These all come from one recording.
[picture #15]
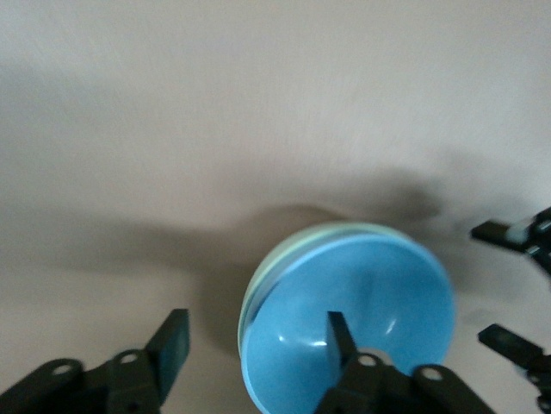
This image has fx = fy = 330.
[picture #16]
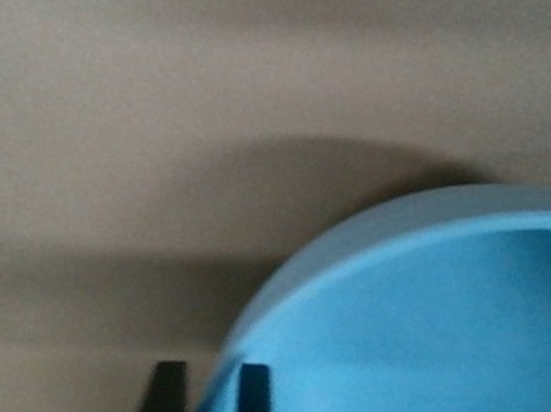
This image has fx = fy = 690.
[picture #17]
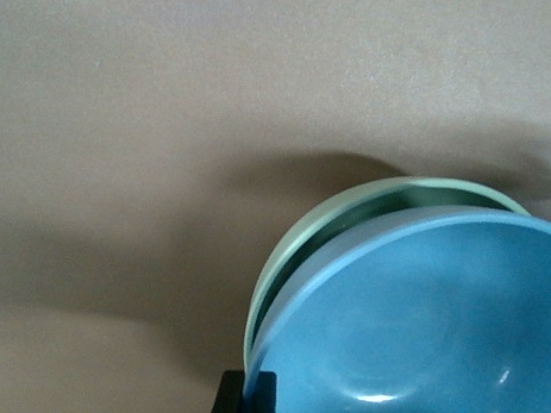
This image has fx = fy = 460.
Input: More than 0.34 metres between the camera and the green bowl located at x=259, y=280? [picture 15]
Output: No
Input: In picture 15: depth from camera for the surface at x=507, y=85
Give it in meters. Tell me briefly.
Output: Roughly 0.243 metres from the viewpoint.
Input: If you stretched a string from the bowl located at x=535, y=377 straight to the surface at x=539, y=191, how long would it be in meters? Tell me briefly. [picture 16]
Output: ~0.065 metres
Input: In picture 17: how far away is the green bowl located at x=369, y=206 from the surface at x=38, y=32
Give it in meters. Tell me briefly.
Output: Best guess: 0.143 metres.
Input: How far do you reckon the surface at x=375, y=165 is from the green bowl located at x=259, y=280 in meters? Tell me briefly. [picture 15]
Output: Somewhere around 0.122 metres.
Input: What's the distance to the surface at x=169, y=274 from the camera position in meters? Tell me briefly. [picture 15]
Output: Looks like 0.232 metres.
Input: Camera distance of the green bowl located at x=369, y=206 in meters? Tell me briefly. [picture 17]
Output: The camera is 0.181 metres from the green bowl located at x=369, y=206.
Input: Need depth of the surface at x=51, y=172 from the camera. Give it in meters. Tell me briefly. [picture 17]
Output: Estimated at 0.196 metres.
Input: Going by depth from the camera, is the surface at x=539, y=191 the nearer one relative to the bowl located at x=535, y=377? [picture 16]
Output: Yes
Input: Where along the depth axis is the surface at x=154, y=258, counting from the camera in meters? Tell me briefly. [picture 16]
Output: About 0.192 metres from the camera.
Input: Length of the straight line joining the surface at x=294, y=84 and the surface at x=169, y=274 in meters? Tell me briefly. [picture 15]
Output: Looks like 0.152 metres.
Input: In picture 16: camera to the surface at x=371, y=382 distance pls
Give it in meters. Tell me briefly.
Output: Depth: 0.195 metres.
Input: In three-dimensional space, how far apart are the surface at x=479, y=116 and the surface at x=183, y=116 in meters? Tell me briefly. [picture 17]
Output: 0.136 metres or so.
